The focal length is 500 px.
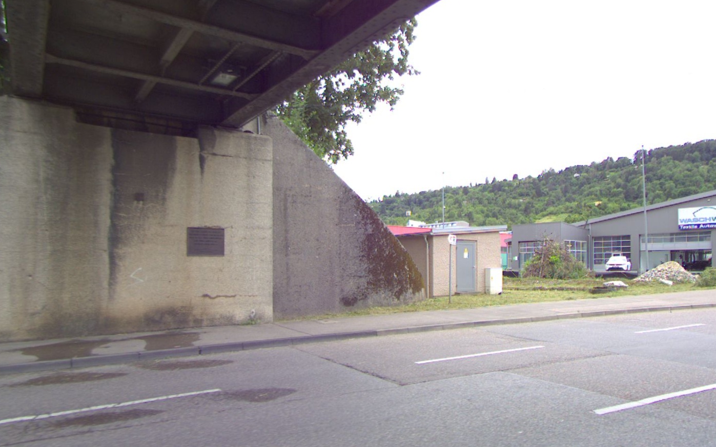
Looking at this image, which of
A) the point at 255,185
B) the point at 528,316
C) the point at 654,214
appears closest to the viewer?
the point at 255,185

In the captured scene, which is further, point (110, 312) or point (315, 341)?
point (110, 312)

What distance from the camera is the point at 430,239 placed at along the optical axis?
21.8 meters

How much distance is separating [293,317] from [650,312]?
10061 millimetres

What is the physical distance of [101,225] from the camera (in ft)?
33.1

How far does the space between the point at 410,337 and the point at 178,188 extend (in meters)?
5.85

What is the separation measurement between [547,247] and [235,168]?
27.6 metres

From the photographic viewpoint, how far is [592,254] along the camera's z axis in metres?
63.4

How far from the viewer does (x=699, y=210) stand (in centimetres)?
5483

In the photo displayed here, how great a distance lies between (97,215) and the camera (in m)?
10.1

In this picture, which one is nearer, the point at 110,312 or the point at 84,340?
the point at 84,340

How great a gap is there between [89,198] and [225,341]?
3966 millimetres

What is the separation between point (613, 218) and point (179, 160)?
201 feet

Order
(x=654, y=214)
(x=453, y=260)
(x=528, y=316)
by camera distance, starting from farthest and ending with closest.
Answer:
(x=654, y=214) > (x=453, y=260) > (x=528, y=316)

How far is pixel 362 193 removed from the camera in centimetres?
1578

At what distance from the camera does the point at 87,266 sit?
9899 millimetres

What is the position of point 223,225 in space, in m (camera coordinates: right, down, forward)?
(-3.08, 0.05, 11.50)

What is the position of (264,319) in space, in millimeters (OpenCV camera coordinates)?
(-2132, 2100, 11266)

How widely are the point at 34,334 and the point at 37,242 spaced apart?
168 centimetres

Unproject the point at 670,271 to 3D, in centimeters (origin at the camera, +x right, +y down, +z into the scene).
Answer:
(1858, 275, 3027)

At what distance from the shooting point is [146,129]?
10.7m

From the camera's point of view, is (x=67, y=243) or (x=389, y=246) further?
(x=389, y=246)

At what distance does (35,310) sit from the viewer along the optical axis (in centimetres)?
938
